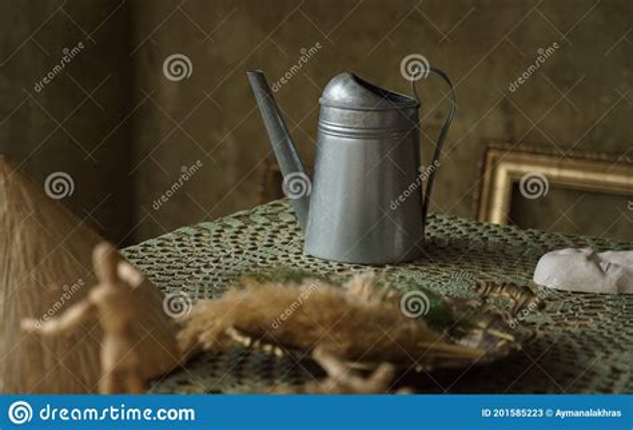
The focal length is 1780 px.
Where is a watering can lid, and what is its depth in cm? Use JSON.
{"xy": [362, 95], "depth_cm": 208.2}
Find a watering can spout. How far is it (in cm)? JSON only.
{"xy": [282, 148], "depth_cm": 218.5}
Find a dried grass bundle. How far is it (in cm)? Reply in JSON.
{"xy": [318, 323], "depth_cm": 167.2}
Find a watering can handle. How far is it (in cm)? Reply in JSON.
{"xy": [440, 139], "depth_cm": 218.1}
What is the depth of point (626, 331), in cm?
185.0
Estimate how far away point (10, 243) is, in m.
1.691
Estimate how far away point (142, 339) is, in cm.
166.1
